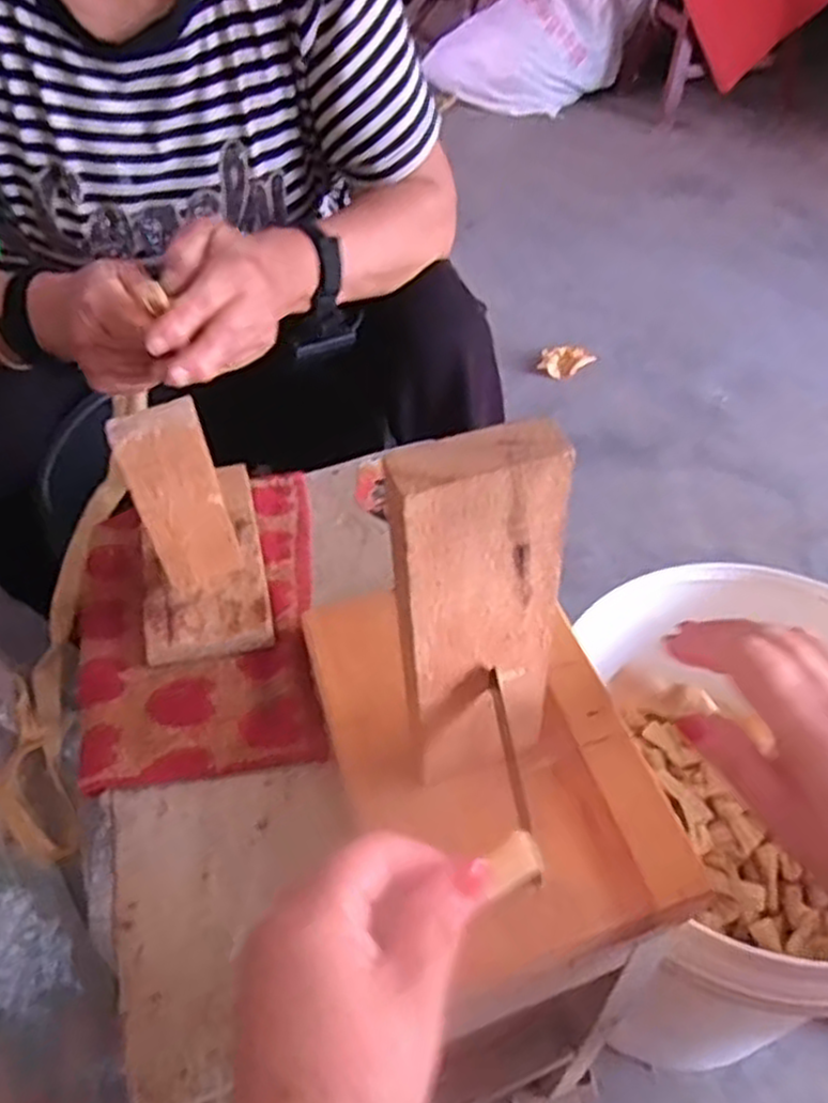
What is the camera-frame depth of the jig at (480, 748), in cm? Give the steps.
Edges: (399, 447), (565, 972)
Physical span across the view ≈ 22.0 cm
Apparent span = √((565 - 399)² + (972 - 447)²) = 551 px
Focal length ≈ 830 px
Depth = focal length · physical span / apparent span = 830 · 22.0 / 551 = 33.1 cm
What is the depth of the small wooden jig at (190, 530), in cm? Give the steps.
Edges: (168, 402), (212, 656)
Physical span across the view ≈ 14.5 cm
Apparent span = √((212 - 168)² + (656 - 402)²) = 258 px
Depth = focal length · physical span / apparent span = 830 · 14.5 / 258 = 46.6 cm
